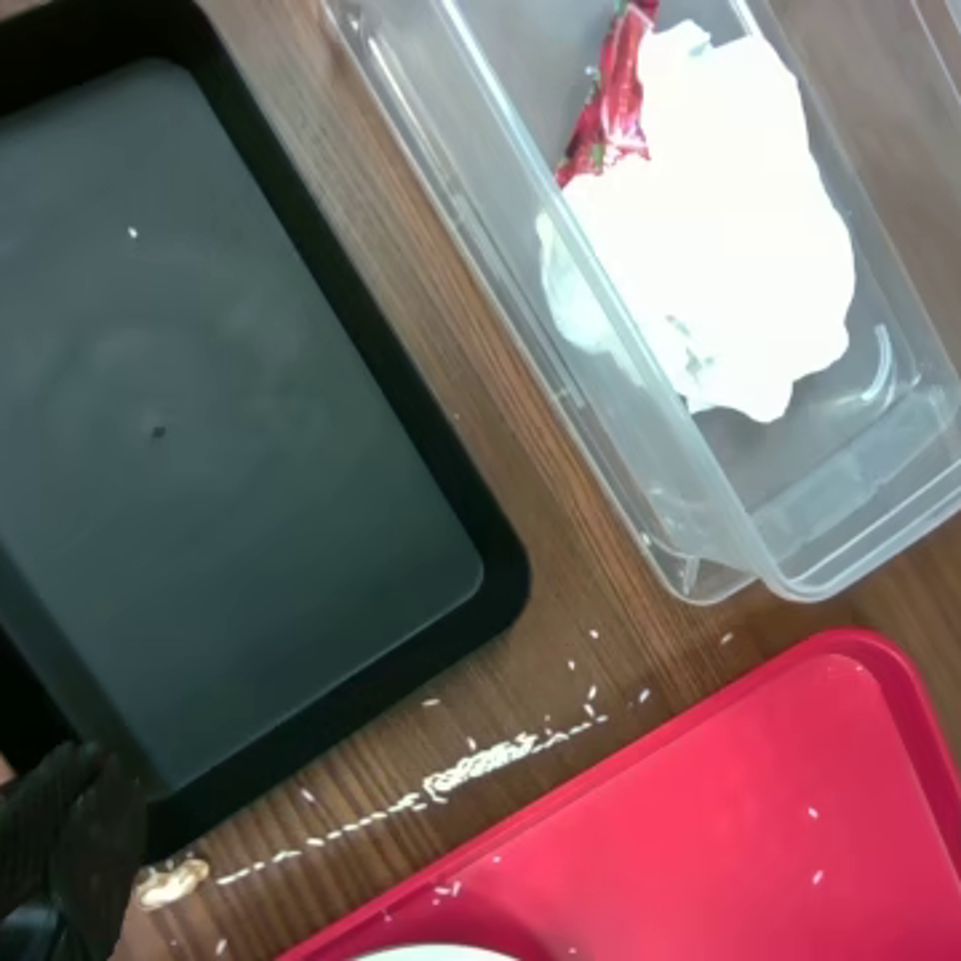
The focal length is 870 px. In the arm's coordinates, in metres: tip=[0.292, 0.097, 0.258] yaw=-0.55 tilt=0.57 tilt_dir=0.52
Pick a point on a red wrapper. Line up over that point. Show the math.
Red wrapper: at (609, 137)
Where the gripper would land: (351, 588)
Gap right in the picture ≈ 0.099 m
Gap up in the picture ≈ 0.189 m
Picture right, in the arm's axes = (cos(yaw), sin(yaw)) = (cos(-0.55), sin(-0.55)) = (0.853, -0.523)
Picture up, in the arm's axes = (-sin(yaw), cos(yaw)) = (0.523, 0.853)
Move = gap right × picture right + gap up × picture up = 0.099 × (0.853, -0.523) + 0.189 × (0.523, 0.853) = (0.183, 0.109) m
Goal = tip + move = (0.292, 0.097) + (0.183, 0.109) = (0.475, 0.206) m
Length of the move = √(0.183² + 0.109²) = 0.213 m
Lined up before the move (within 0.02 m)? 0.213 ≥ 0.02, so no
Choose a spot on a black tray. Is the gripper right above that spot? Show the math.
Black tray: at (38, 425)
Where the gripper would land: (351, 588)
Gap right in the picture ≈ -0.116 m
Gap up in the picture ≈ 0.061 m
Picture right, in the arm's axes = (cos(yaw), sin(yaw)) = (cos(-0.55), sin(-0.55)) = (0.853, -0.523)
Picture up, in the arm's axes = (-sin(yaw), cos(yaw)) = (0.523, 0.853)
Move = gap right × picture right + gap up × picture up = -0.116 × (0.853, -0.523) + 0.061 × (0.523, 0.853) = (-0.067, 0.113) m
Goal = tip + move = (0.292, 0.097) + (-0.067, 0.113) = (0.225, 0.210) m
Length of the move = √((-0.067)² + 0.113²) = 0.131 m
Lined up (within 0.02 m)? 0.131 ≥ 0.02, so no
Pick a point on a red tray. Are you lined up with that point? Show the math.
Red tray: at (751, 839)
Where the gripper would land: (351, 588)
Gap right in the picture ≈ 0.184 m
Gap up in the picture ≈ -0.119 m
Picture right, in the arm's axes = (cos(yaw), sin(yaw)) = (cos(-0.55), sin(-0.55)) = (0.853, -0.523)
Picture up, in the arm's axes = (-sin(yaw), cos(yaw)) = (0.523, 0.853)
Move = gap right × picture right + gap up × picture up = 0.184 × (0.853, -0.523) + (-0.119) × (0.523, 0.853) = (0.095, -0.198) m
Goal = tip + move = (0.292, 0.097) + (0.095, -0.198) = (0.387, -0.101) m
Length of the move = √(0.095² + (-0.198)²) = 0.220 m
Lined up (within 0.02 m)? 0.220 ≥ 0.02, so no
